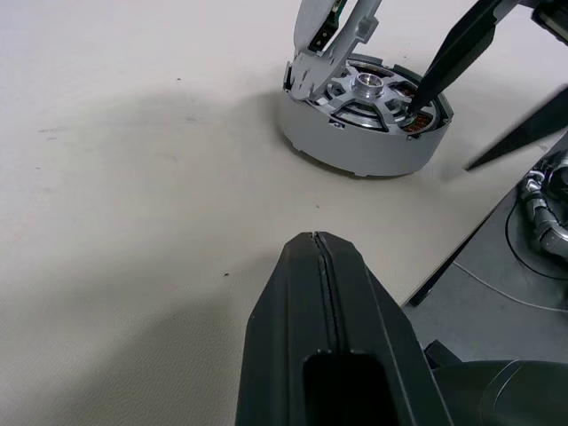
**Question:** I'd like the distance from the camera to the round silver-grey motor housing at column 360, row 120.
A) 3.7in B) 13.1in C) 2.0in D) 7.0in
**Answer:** D) 7.0in

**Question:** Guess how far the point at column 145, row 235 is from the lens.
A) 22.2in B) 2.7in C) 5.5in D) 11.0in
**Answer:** C) 5.5in

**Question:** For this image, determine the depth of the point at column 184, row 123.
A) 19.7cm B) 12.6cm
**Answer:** A) 19.7cm

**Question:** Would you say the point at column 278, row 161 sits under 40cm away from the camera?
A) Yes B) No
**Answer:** A) Yes

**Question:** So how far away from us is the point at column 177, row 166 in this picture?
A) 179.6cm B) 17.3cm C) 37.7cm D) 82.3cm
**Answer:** B) 17.3cm

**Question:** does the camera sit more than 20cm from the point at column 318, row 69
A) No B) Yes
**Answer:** A) No

